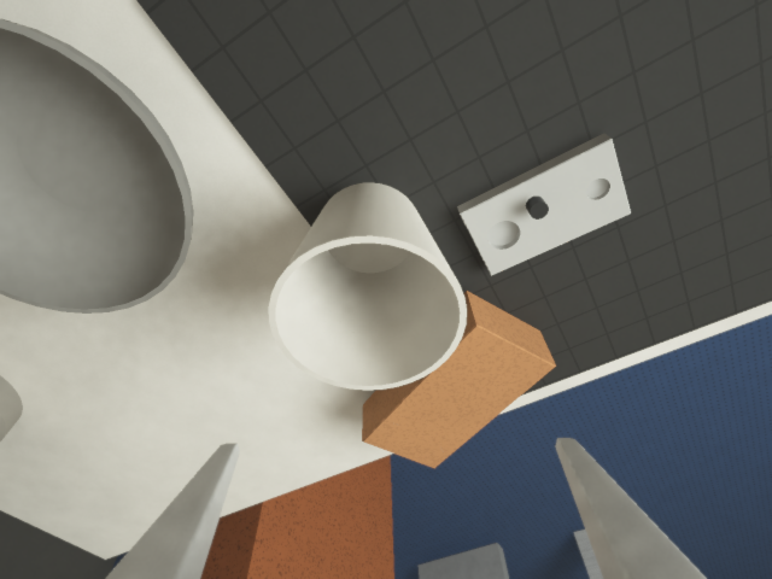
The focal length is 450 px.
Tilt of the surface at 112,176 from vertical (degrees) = 90 deg
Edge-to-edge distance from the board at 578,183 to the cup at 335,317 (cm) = 2.1cm
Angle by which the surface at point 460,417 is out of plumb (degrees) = 90 deg
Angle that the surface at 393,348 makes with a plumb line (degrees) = 9 deg
